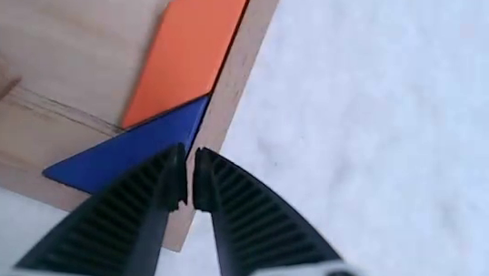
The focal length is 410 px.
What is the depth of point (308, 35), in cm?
15.6
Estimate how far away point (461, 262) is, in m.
0.16
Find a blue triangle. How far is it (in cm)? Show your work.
Pixel: (130, 146)
Endpoints: (63, 183), (200, 119)
Apparent span = sqrt((200 - 63)^2 + (183 - 119)^2) = 151 px
Real span: about 5.6 cm
Depth = focal length * real span / apparent span = 410 * 5.6 / 151 = 15.2 cm
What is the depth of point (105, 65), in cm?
15.6
